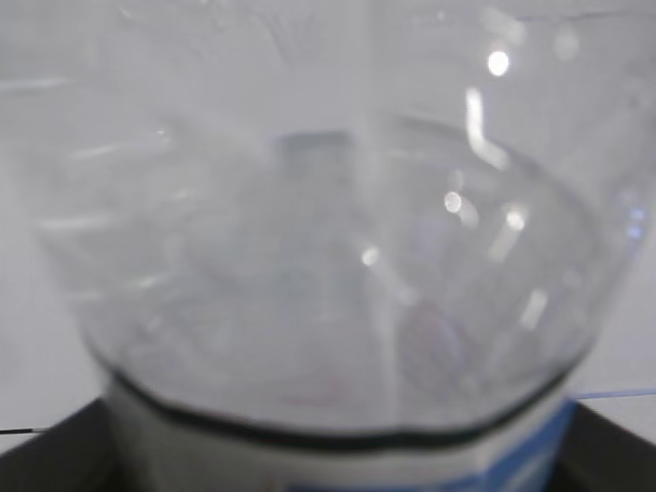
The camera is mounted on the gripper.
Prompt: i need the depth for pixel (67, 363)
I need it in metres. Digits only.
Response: 0.452

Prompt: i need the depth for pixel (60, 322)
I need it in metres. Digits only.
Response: 0.464

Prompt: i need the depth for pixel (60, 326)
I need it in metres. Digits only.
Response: 0.462

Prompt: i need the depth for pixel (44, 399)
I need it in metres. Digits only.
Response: 0.442

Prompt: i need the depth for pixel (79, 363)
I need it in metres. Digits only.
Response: 0.452

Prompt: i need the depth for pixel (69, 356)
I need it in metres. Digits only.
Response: 0.454

